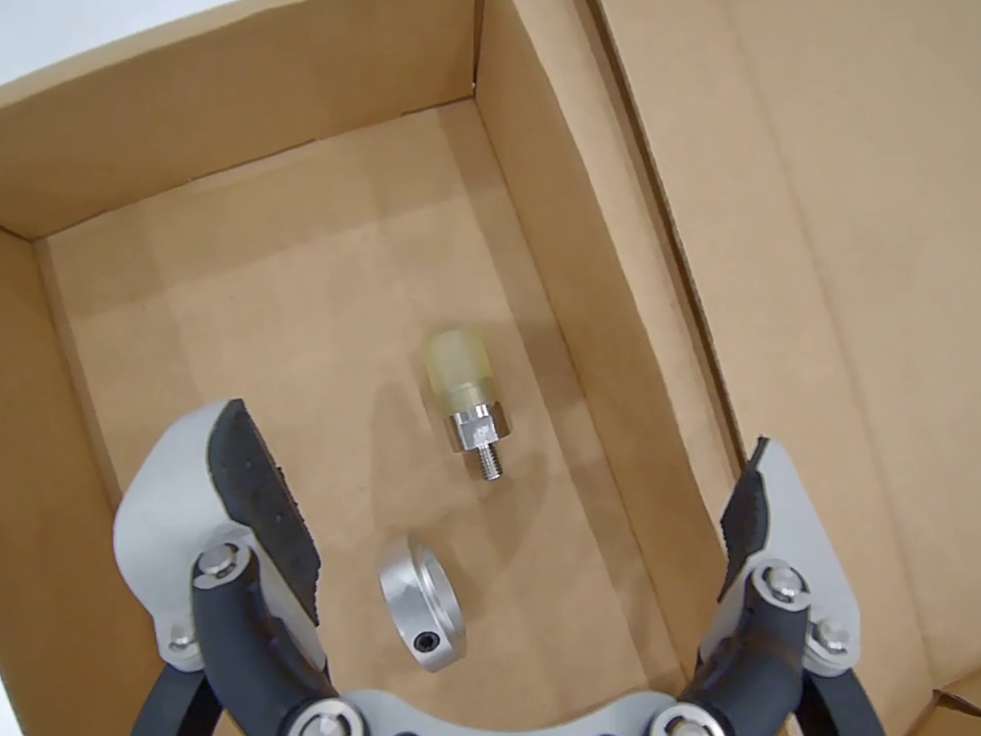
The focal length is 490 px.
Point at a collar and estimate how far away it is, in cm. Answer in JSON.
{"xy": [421, 597], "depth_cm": 15.8}
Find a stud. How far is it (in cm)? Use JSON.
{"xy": [467, 401], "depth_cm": 18.6}
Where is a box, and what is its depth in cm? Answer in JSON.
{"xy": [4, 299], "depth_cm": 17.1}
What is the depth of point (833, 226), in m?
0.173
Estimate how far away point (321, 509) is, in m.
0.200
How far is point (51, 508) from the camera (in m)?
0.166
